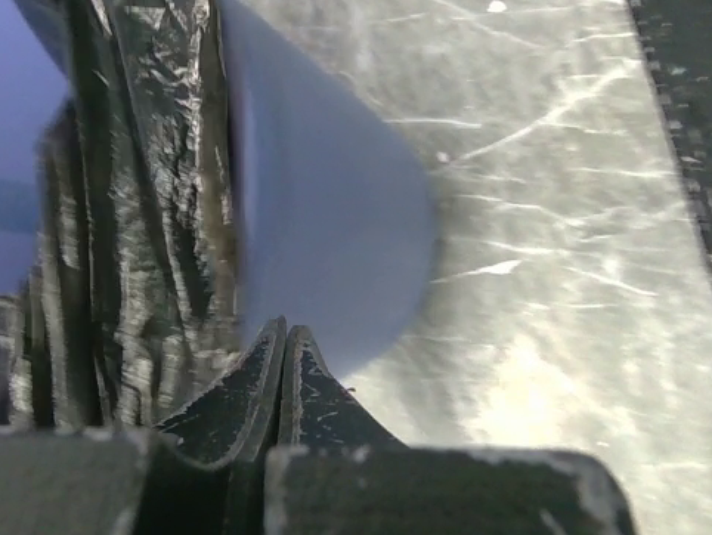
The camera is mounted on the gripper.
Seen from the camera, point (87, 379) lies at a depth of 15 centimeters.
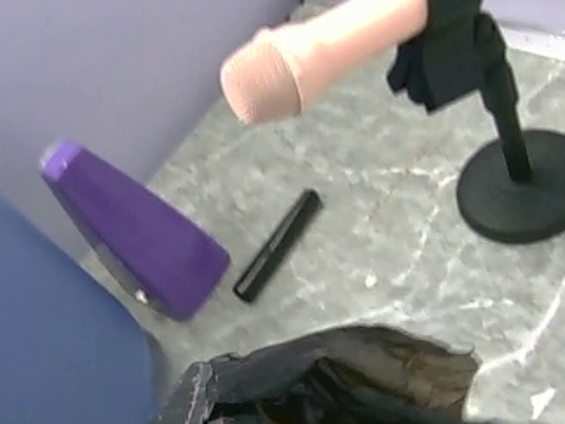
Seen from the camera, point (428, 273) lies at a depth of 59 centimeters.
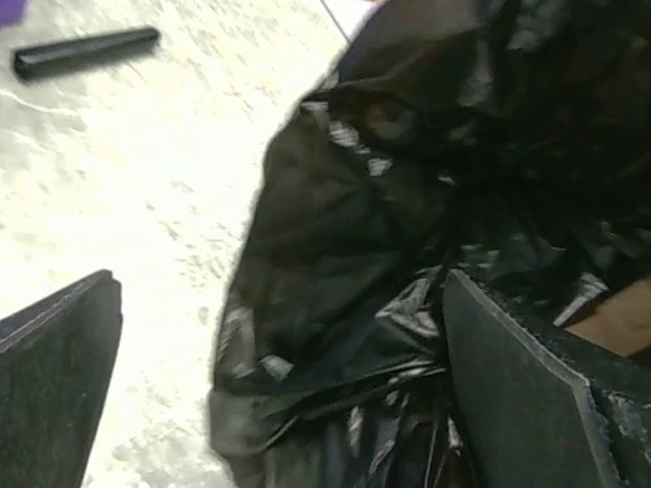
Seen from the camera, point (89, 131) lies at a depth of 46 centimeters.
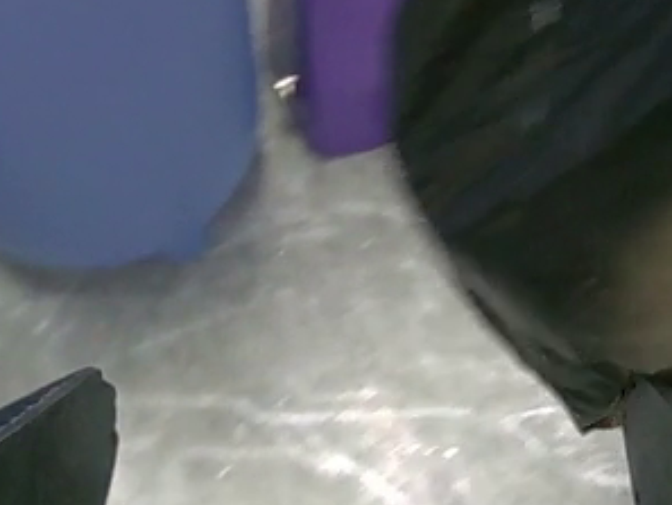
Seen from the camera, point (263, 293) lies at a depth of 53 centimeters.
